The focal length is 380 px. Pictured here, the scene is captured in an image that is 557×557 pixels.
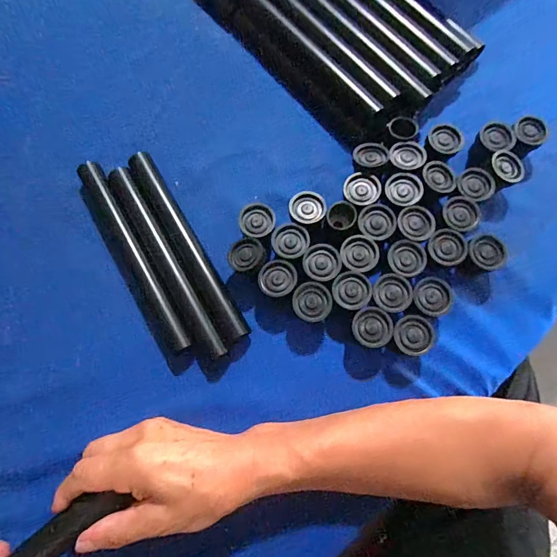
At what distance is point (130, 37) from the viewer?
45.4cm

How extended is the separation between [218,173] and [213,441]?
0.28 m

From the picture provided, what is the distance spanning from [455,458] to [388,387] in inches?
3.45

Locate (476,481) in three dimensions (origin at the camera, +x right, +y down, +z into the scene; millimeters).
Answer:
(141, 145, 271)

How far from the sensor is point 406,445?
0.28 metres

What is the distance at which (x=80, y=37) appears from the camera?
0.46 meters

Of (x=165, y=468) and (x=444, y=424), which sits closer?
(x=165, y=468)

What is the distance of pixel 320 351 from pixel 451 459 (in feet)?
0.45

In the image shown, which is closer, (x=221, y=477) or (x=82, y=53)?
(x=221, y=477)

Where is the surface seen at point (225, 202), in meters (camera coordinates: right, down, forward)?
(-0.057, -0.082, 0.409)

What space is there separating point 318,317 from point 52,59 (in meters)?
0.43

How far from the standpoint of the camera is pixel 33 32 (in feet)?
1.50

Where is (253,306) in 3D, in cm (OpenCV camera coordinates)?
(-2.4, 2.7, 36.7)

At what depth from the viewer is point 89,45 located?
1.481ft

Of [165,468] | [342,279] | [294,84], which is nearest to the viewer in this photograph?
[165,468]

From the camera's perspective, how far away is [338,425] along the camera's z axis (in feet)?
0.97

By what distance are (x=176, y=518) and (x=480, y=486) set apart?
0.701 ft

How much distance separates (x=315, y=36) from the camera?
411 millimetres

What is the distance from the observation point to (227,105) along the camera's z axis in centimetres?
43.9

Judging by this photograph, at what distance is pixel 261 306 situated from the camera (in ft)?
1.21

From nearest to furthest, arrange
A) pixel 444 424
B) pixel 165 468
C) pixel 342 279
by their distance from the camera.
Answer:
pixel 165 468 → pixel 444 424 → pixel 342 279

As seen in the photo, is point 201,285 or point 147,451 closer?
point 147,451

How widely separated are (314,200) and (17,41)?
16.23 inches
